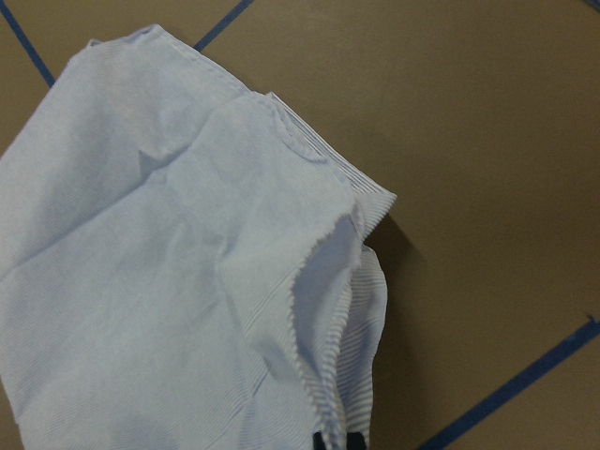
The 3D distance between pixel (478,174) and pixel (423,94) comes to 7.9 centimetres.
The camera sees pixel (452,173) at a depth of 33.0 centimetres.
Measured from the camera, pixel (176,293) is 33.5 centimetres away.
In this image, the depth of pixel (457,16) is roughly 34.9 centimetres.
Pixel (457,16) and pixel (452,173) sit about 13.1 centimetres from each other.
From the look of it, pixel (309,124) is 36.8 centimetres from the camera.
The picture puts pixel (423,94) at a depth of 34.7 centimetres.
